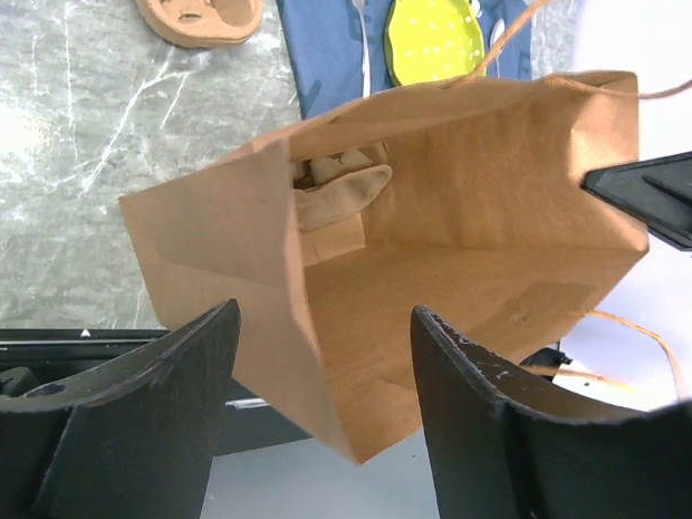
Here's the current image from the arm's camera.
Where along the depth axis is the spot at (556, 117), counting from the camera? I need it in millimetres.
303
What is the Euclidean distance between the spot at (477, 349) and the spot at (364, 499)? I need it in millimetres.
560
Quick one: the spot at (364, 499) or the spot at (431, 144), which is farther out from the camera?
spot at (364, 499)
Estimate how far from the lens the spot at (115, 66) is. I need it in millimetres.
372
What's the depth of the spot at (477, 349) in this frame? I need it in millimetres.
103
Does the spot at (119, 502) fall at a range of less than 100 millimetres from the camera?
Yes
Quick check: how far is the spot at (431, 144) from the spot at (574, 106)? I need it in millimetres.
114
please estimate depth for the spot at (574, 106)
I need it in millimetres.
295
